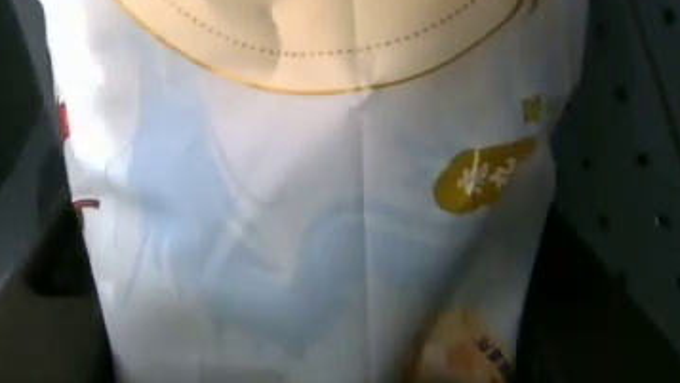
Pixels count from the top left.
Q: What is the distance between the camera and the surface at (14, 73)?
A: approx. 16.7 cm
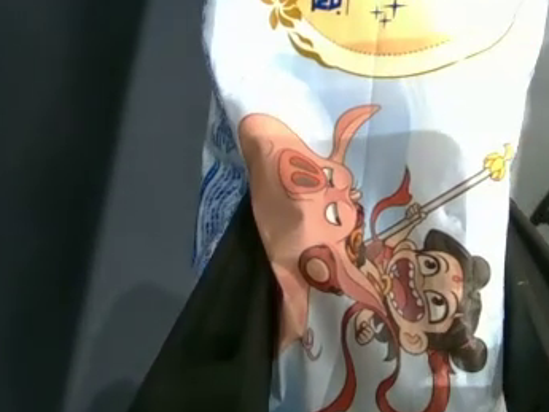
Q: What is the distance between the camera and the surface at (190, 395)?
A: approx. 7.4 cm
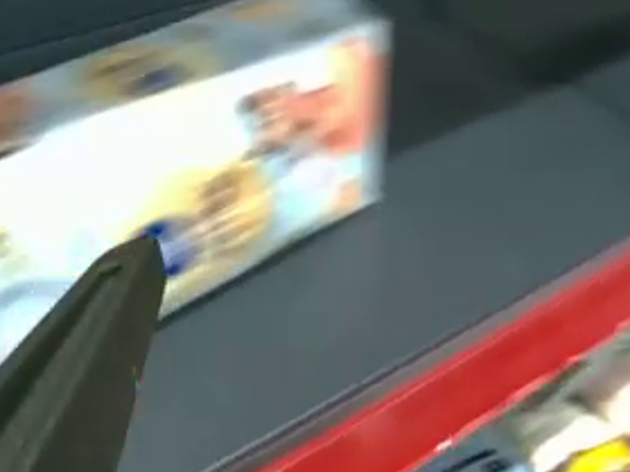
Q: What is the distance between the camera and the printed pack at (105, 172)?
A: approx. 29.0 cm
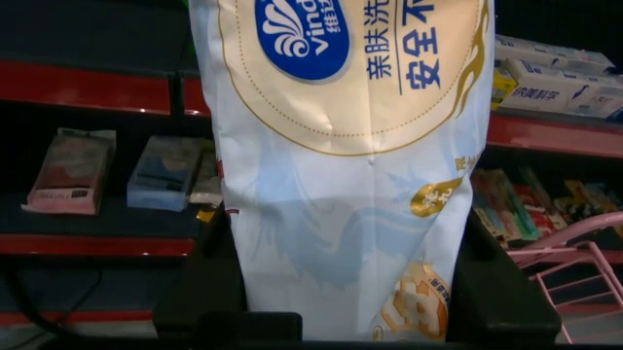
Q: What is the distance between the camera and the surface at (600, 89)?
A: approx. 42.1 cm
